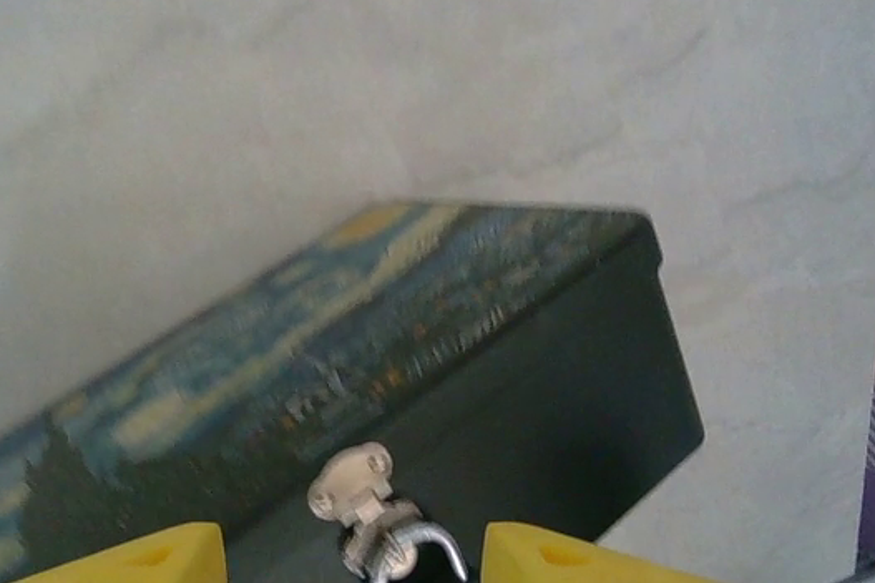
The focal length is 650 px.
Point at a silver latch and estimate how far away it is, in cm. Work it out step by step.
Position in the image: (349, 494)
Edge pixels: (342, 555), (417, 506)
Apparent size = sqrt((417 - 342)**2 + (555 - 506)**2) = 90 px
True size ~ 2.3 cm
Distance = focal length * true size / apparent size = 650 * 2.3 / 90 = 16.6 cm
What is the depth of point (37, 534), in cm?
18.9
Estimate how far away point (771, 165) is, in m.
0.47
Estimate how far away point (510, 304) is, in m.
0.18
